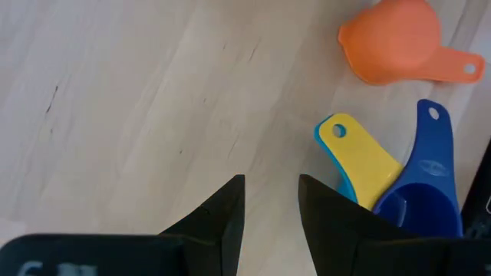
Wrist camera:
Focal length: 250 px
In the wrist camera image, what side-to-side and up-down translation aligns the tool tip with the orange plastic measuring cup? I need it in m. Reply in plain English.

The planar move that aligns the end effector with the orange plastic measuring cup is 0.100 m right and 0.065 m up.

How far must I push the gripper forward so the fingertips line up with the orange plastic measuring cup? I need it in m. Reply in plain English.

Only counting the approach direction, the orange plastic measuring cup is forward of the fingertip plane by 0.112 m.

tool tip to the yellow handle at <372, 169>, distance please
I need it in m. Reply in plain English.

The gap from the gripper tips to the yellow handle at <372, 169> is around 0.100 m.

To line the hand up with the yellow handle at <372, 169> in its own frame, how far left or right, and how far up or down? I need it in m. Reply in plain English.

The sideways and vertical offset from the gripper's axis to the yellow handle at <372, 169> is 0.077 m right and 0.022 m down.

